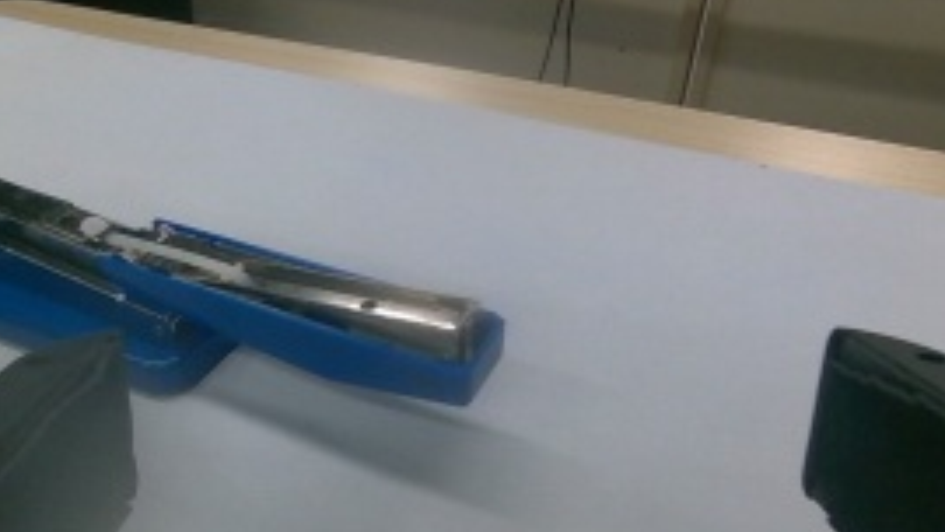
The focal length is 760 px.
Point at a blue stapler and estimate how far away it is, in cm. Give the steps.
Position in the image: (8, 260)
Opposite edges: (158, 389), (205, 231)
Size in the image = sqrt((205 - 158)**2 + (389 - 231)**2) = 165 px
Physical size ~ 4.6 cm
Distance from the camera = focal length * physical size / size in the image = 760 * 4.6 / 165 = 21.2 cm
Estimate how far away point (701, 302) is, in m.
0.245
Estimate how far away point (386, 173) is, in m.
0.319
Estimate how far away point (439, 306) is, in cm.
18.0
